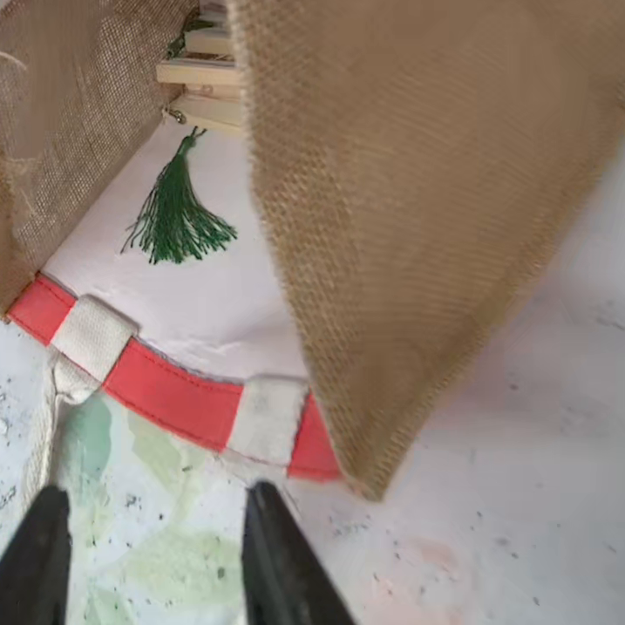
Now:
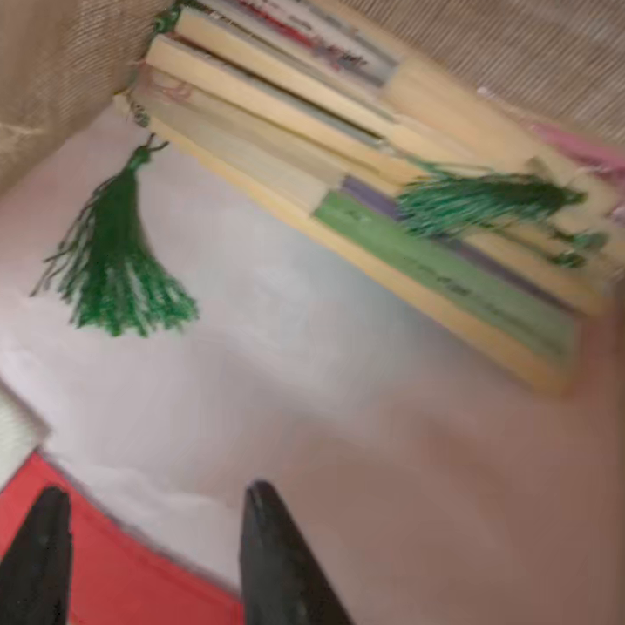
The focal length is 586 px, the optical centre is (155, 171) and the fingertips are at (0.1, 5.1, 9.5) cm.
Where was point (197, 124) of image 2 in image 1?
[223, 108]
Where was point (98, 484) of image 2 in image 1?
[173, 351]
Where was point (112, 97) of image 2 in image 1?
[160, 111]
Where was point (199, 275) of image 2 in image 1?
[232, 207]
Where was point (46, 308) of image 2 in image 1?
[132, 257]
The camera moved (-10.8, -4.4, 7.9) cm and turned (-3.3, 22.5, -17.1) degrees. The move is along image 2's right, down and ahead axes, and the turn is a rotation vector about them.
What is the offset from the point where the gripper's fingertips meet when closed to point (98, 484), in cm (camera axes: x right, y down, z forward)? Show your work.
Same point in image 1: (173, 351)
Lens distortion: small
Corrected for the turn = (173, 351) rotated by (3.3, -22.5, 17.1) degrees = (-116, 290)
Disparity in x = -116 - 98 = -214 px
Pixels from centre = -116 - 155 = -271 px
Depth = (focal length * move right - pixels from centre * move ahead) / disparity = (586 * (-10.8) - (-271) * 7.9) / (-214) = (-6328.8 - (-2140.9)) / (-214) = -4187.9 / (-214) = 19.6 cm
Right of the camera: about -1.9 cm
Down from the camera: about 9.7 cm
Offset = (right, down, depth) - fingertips = (-1.9, 9.7, 19.6) - (0.1, 5.1, 9.5) = (-2.0, 4.6, 10.1) cm
If I closed now, would that point be between the fingertips? no
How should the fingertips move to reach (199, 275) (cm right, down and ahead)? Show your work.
Same point in image 1: (232, 207)
Lens distortion: small
Corrected for the turn = (232, 207) rotated by (3.3, -22.5, 17.1) degrees = (-8, 160)
Disparity in x = -8 - 199 = -207 px
Pixels from centre = -8 - 155 = -163 px
Depth = (focal length * move right - pixels from centre * move ahead) / disparity = (586 * (-10.8) - (-163) * 7.9) / (-207) = (-6328.8 - (-1287.7)) / (-207) = -5041.1 / (-207) = 24.4 cm
Right of the camera: about 1.8 cm
Down from the camera: about 4.0 cm
Offset = (right, down, depth) - fingertips = (1.8, 4.0, 24.4) - (0.1, 5.1, 9.5) = (1.7, -1.1, 14.9) cm
If I closed now, would that point be between the fingertips? no
